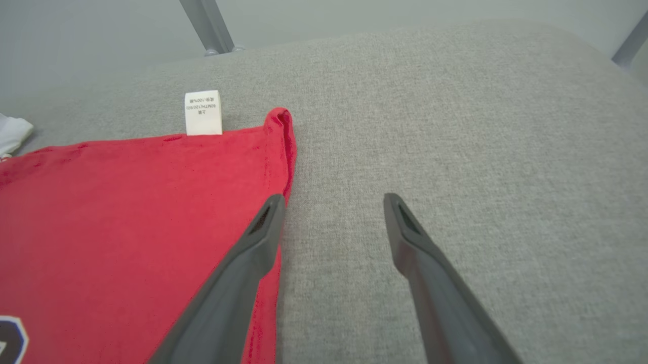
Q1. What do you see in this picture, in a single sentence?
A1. Two dark gripper fingers are held over a grey surface with a red cloth item and a small white block on it.

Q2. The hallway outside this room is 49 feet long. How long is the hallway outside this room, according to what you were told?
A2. The hallway outside this room is 49 feet long.

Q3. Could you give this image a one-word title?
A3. Fabric

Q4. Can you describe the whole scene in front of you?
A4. A red piece of fabric lies on the left side of a speckled grey surface, with a small white block bearing dark printed text at its far edge. Two dark gripper fingers reach in from the bottom, and part of a white item shows at the left edge. Behind the surface is a plain pale grey area with metal-looking posts.

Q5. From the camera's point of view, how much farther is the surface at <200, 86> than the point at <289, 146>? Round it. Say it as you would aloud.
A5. eight centimetres

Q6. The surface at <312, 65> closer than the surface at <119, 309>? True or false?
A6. false

